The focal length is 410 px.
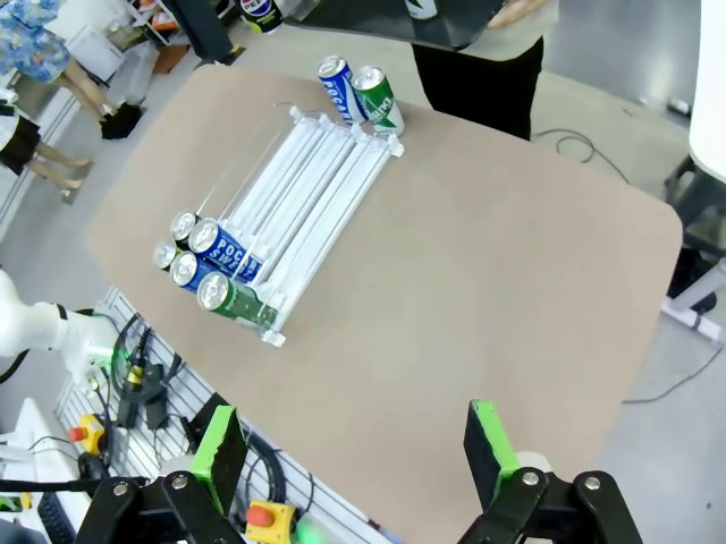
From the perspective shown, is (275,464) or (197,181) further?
(197,181)

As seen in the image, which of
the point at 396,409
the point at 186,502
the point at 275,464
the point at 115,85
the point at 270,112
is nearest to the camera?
the point at 186,502

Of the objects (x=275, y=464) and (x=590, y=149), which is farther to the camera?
(x=590, y=149)

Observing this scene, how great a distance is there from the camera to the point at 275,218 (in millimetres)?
693

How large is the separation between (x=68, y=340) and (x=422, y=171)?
2.833 ft

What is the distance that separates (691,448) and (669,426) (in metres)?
0.13

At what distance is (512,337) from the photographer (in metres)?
0.52

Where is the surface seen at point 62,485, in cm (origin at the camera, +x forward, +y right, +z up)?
(50.4, -51.1, -34.5)

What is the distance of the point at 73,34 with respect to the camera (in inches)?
105.00

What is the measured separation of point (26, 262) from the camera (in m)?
2.67

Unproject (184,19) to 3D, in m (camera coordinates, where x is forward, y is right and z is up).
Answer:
(1.944, -1.072, 1.565)

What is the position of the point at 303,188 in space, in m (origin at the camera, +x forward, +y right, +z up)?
(0.692, -0.105, 0.161)

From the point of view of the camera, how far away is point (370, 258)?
61.6 centimetres

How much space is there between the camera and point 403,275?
1.939 ft

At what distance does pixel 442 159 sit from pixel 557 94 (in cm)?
138.6

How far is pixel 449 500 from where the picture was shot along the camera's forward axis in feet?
1.56

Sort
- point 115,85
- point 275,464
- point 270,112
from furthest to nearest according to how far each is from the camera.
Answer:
point 115,85
point 270,112
point 275,464

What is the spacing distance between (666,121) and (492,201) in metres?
1.53

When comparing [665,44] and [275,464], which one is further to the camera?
[665,44]

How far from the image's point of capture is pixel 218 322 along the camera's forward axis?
0.67m

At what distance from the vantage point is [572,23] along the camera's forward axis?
1686 millimetres

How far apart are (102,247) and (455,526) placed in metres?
0.95

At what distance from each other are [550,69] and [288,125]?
1.52 metres
